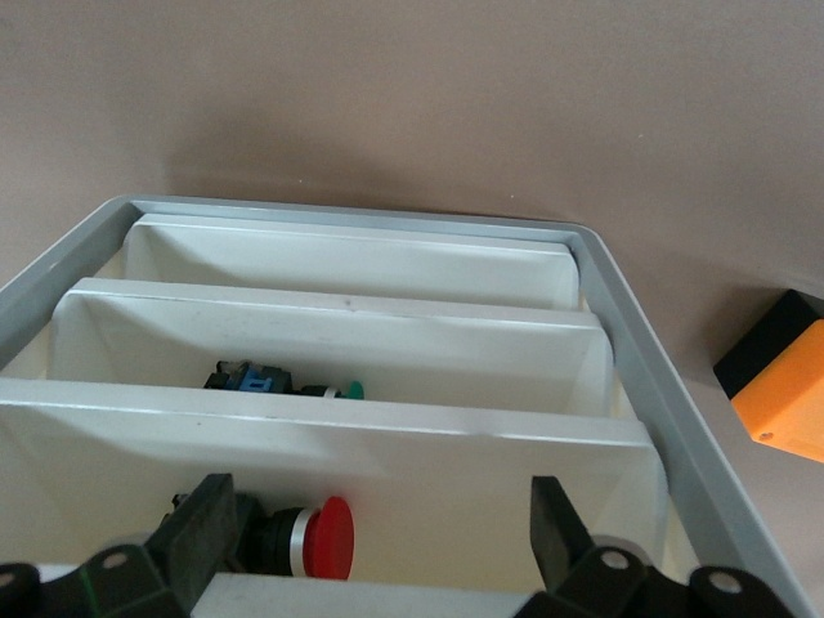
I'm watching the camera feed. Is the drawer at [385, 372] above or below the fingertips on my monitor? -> above
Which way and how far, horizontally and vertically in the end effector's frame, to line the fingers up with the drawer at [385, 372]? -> 0.006 meters left and 0.024 meters up
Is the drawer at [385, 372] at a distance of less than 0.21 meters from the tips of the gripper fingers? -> yep
